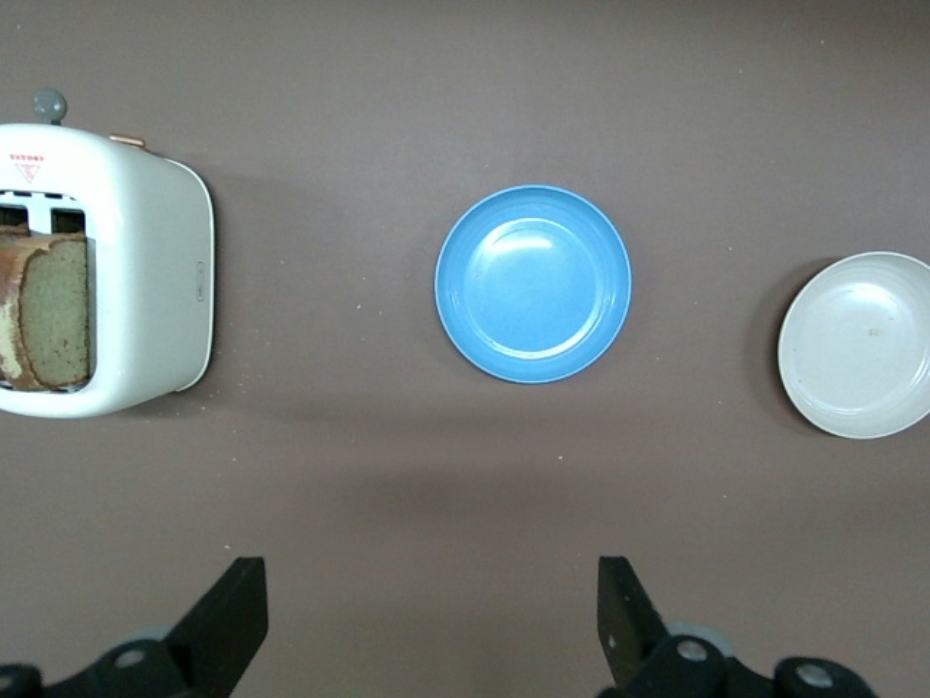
**Question:** distance from camera to the white toaster?
**Answer:** Roughly 457 millimeters.

**Question:** Any idea how wide the blue plate at (534,282) is?
**Answer:** Roughly 200 millimeters.

**Question:** How far is the blue plate at (534,282) away from the white toaster at (153,277)?
**Answer:** Roughly 350 millimeters.

**Question:** Camera-to-beige plate at (858,343) range?
**Answer:** Roughly 606 millimeters.

**Question:** What's the depth to the blue plate at (534,282)?
**Answer:** Roughly 585 millimeters.

